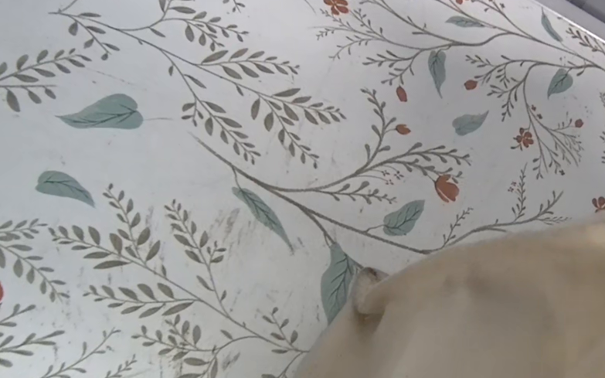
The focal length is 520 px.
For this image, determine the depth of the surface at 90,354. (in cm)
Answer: The depth is 24.6 cm.
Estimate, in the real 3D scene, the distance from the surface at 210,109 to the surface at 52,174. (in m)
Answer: Estimated: 0.074 m.
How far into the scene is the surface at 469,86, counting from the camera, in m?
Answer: Somewhere near 0.341 m.
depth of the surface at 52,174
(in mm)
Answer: Depth: 276 mm.
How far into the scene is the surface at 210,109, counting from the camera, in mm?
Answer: I'd say 302 mm.
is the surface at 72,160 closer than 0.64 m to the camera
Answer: yes
